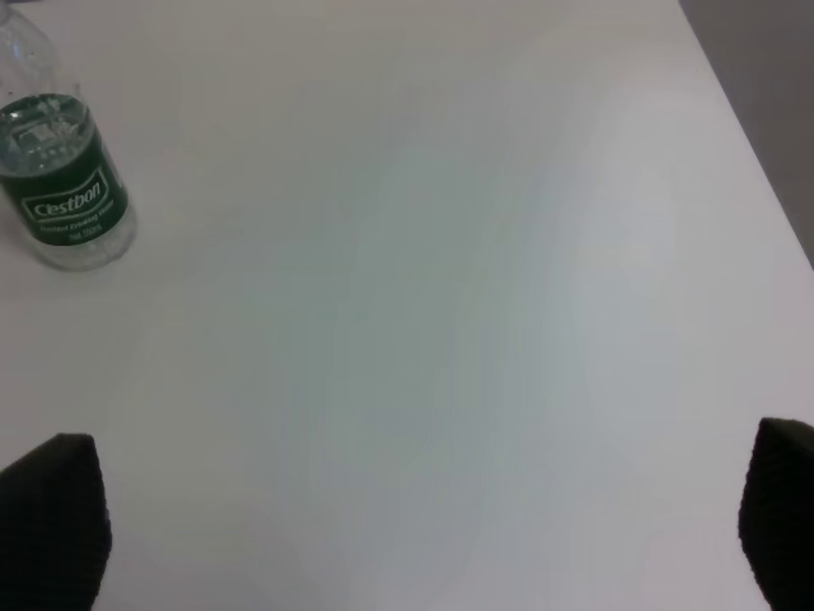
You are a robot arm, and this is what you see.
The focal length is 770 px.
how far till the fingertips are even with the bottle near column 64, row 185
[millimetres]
187
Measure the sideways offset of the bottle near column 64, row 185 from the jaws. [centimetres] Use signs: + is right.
-12.4
